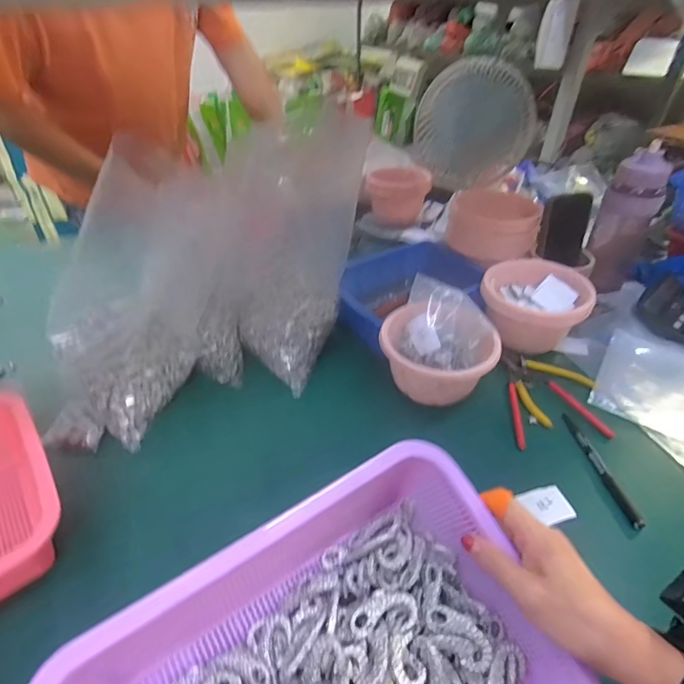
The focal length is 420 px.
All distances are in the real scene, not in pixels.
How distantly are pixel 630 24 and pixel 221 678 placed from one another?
8.652 feet

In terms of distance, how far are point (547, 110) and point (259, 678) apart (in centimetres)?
123.7

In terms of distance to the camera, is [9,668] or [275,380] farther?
[275,380]

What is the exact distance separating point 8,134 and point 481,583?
1012 millimetres

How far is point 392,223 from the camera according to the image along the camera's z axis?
103.5cm

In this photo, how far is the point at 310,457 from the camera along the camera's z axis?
1.709 ft

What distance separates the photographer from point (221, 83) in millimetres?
986

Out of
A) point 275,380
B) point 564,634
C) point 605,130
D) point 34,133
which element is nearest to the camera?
point 564,634

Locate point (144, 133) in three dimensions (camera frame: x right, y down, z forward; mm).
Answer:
(-429, -453, 902)

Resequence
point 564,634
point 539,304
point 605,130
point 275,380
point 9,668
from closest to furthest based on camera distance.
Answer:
point 564,634
point 9,668
point 275,380
point 539,304
point 605,130

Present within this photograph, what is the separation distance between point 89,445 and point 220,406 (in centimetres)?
16.1

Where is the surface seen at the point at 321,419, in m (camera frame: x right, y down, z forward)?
(-0.027, 0.106, 0.563)

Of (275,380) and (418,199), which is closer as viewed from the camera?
(275,380)

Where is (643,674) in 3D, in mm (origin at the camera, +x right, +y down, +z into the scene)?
(184, 202, 253)

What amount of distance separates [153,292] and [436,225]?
0.65 m

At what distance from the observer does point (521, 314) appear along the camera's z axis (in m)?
0.61

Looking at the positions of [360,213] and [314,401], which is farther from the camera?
[360,213]

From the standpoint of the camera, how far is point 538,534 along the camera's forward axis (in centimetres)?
29.9

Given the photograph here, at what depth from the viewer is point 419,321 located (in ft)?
1.88

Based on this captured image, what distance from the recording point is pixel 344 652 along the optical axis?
279 mm

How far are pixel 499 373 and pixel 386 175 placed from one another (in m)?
0.57

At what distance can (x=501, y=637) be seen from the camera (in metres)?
0.31

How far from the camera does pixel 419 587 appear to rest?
32.9 cm
